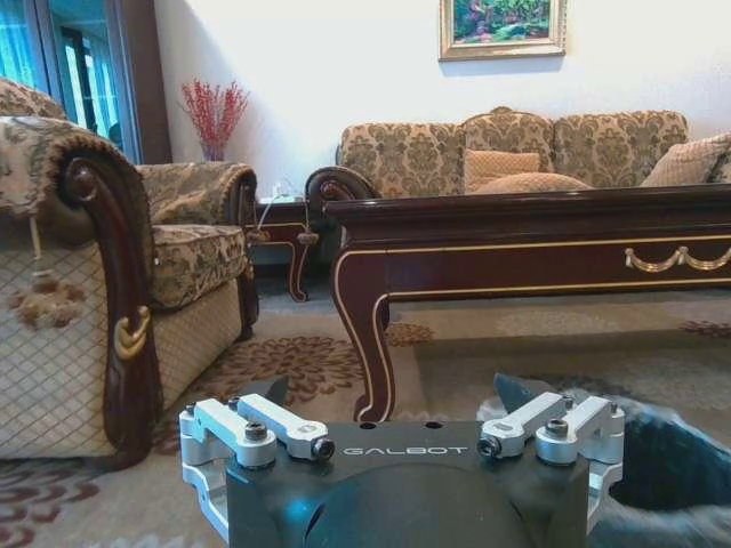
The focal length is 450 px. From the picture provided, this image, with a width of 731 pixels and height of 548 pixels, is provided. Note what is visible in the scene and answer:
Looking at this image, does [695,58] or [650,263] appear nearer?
[650,263]

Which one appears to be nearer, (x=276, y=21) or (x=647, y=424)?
(x=647, y=424)

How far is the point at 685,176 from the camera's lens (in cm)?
225.3

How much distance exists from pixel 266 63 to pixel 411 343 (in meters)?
2.223

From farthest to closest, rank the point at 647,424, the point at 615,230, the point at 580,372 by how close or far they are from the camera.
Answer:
the point at 580,372 > the point at 615,230 > the point at 647,424

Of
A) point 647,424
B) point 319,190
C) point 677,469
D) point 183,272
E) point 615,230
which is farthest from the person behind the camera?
point 319,190

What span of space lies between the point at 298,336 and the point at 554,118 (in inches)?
89.47

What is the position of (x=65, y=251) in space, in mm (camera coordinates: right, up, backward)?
(-521, 49, -768)

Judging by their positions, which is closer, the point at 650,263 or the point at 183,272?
the point at 650,263

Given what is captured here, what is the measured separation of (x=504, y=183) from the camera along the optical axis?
220.4cm

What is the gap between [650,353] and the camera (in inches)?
54.96

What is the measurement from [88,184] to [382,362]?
2.149ft

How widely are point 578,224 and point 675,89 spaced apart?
2.720 meters

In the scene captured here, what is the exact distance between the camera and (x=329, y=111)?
2935mm

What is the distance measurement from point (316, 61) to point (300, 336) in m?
1.988

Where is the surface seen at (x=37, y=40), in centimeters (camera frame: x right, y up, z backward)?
(-186.7, 135.1, -251.8)

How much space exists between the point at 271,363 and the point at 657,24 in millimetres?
3134

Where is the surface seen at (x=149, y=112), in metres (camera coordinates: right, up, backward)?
(-1.330, 1.017, -2.711)

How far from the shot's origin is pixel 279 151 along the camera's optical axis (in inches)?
117.36

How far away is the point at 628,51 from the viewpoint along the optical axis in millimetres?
2833

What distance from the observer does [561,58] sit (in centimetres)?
285.0

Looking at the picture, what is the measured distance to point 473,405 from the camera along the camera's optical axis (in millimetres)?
1111

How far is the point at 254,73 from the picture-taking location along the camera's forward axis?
2903 mm
